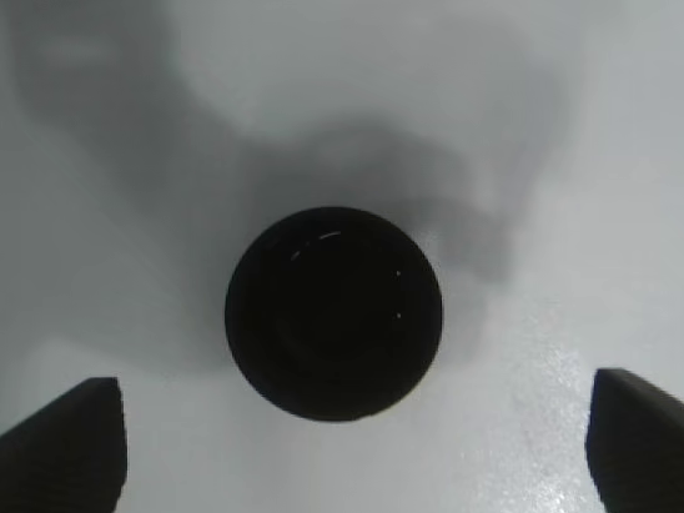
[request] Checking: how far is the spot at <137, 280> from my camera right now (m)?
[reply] 0.195 m
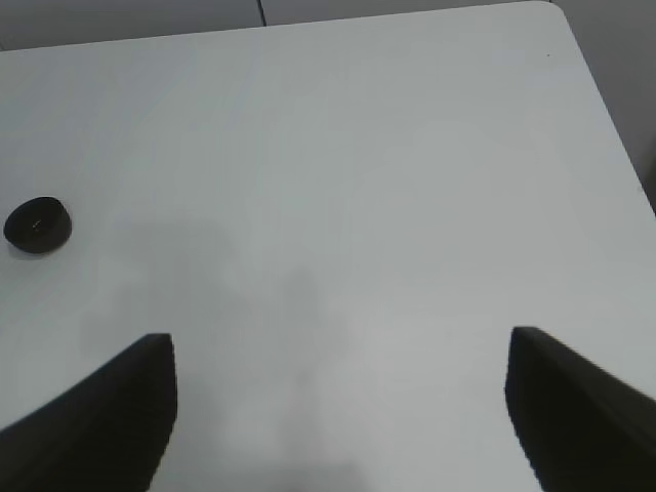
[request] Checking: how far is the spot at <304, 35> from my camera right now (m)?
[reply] 0.572 m
